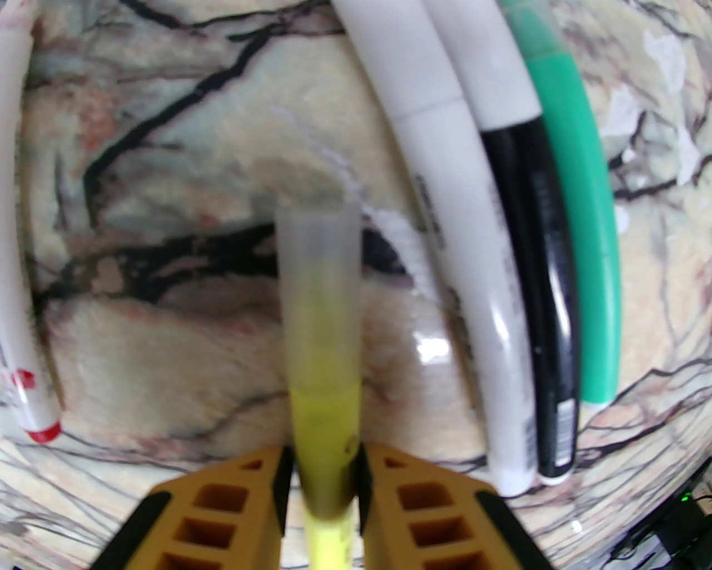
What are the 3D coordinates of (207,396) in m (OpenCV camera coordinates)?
(-0.028, 0.030, 0.083)

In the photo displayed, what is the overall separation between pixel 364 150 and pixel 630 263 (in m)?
0.087

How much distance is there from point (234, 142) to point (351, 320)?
0.131ft

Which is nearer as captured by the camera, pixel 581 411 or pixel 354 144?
pixel 354 144

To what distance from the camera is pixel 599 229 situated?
6.3 cm

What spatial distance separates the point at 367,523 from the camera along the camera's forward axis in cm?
7.1

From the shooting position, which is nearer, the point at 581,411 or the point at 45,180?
the point at 45,180

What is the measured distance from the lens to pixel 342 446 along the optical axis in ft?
0.249

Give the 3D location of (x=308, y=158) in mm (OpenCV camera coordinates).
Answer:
(-3, -22, 68)

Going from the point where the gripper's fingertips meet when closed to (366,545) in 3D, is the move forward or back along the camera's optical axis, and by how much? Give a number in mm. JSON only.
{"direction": "back", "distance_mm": 18}

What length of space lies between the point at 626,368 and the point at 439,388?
0.259 ft

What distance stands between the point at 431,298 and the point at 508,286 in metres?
0.019

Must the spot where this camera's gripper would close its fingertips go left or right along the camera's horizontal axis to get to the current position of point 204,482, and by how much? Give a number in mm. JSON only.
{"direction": "left", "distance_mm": 21}

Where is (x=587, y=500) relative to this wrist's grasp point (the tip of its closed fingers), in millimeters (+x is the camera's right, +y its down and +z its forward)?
(139, 70, 29)

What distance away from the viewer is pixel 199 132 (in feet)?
0.214

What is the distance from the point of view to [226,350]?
3.12 inches

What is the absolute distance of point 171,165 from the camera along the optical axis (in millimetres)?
67

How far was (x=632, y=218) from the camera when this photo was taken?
0.076 metres

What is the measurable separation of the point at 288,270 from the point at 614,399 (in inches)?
5.03

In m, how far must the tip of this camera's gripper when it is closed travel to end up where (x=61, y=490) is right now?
0.107

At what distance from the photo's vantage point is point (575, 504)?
0.120 meters

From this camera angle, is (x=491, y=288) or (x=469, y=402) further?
(x=469, y=402)

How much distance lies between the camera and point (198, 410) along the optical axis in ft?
0.275

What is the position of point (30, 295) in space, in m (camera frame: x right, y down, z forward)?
(-0.073, 0.005, 0.069)

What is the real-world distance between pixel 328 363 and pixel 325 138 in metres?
0.042
